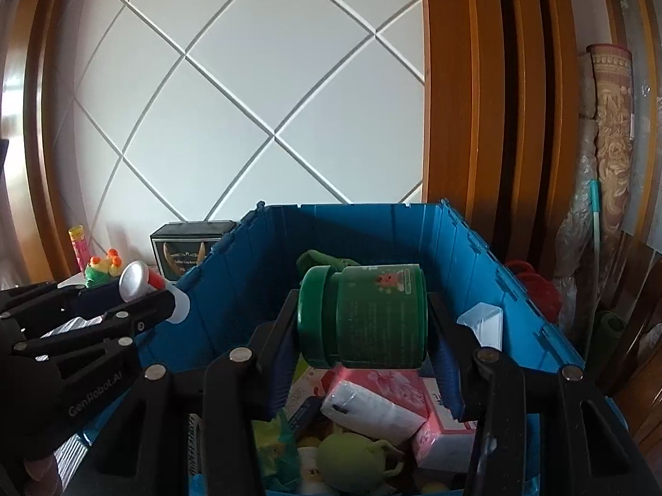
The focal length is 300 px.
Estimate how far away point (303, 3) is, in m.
0.670
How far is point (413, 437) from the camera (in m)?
0.211
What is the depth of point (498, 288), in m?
0.312
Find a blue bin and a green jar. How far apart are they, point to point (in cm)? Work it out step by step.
Blue bin: at (240, 287), depth ≈ 42.7 cm
Green jar: at (360, 317), depth ≈ 9.3 cm
Difference in the image plane ≈ 20.1 cm
Depth difference = 42.7 − 9.3 = 33.4 cm
Straight-line distance = √(difference in the image plane² + depth difference²) = √(20.1² + 33.4²) = 39.0 cm
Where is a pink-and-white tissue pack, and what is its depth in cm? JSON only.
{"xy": [371, 402], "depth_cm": 21.2}
